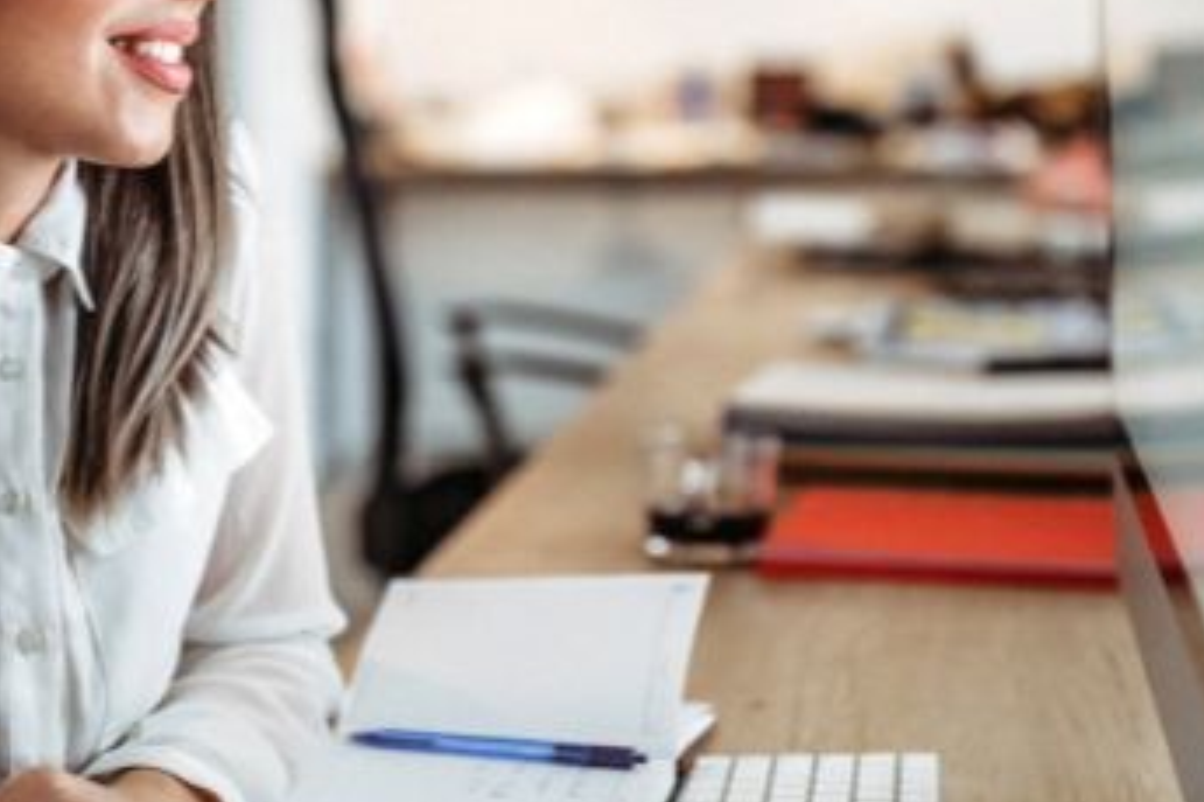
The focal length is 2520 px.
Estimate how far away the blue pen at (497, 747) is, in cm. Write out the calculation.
Edge pixels: (347, 738), (647, 760)
True size parallel to the image plane ≈ 13.9 cm
Size in the image = √((647 − 347)² + (760 − 738)²) = 301 px
Depth = focal length × true size / size in the image = 2520 × 13.9 / 301 = 116.4 cm
